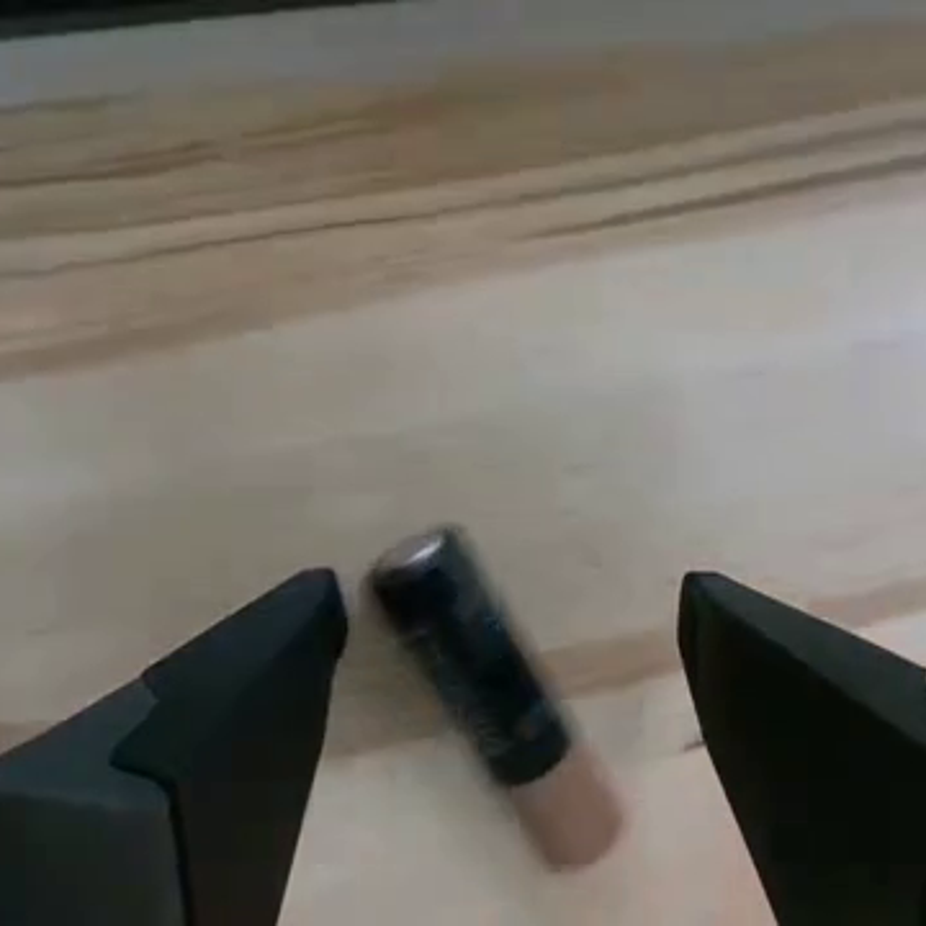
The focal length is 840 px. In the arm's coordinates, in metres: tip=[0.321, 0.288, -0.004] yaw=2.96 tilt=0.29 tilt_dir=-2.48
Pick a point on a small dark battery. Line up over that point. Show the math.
Small dark battery: at (446, 613)
Spot straight below the gripper: (516, 611)
Offset right in the picture ≈ -0.010 m
Offset up in the picture ≈ 0.002 m
Picture right, in the arm's axes = (cos(yaw), sin(yaw)) = (cos(2.96), sin(2.96)) = (-0.984, 0.181)
Picture up, in the arm's axes = (-sin(yaw), cos(yaw)) = (-0.181, -0.984)
Move = offset right * picture right + offset up * picture up = -0.010 * (-0.984, 0.181) + 0.002 * (-0.181, -0.984) = (0.009, -0.004) m
Goal = tip + move = (0.321, 0.288) + (0.009, -0.004) = (0.330, 0.284) m
Length of the move = sqrt(0.009^2 + (-0.004)^2) = 0.010 m
Already lined up (within 0.02 m)? 0.010 < 0.02, so yes
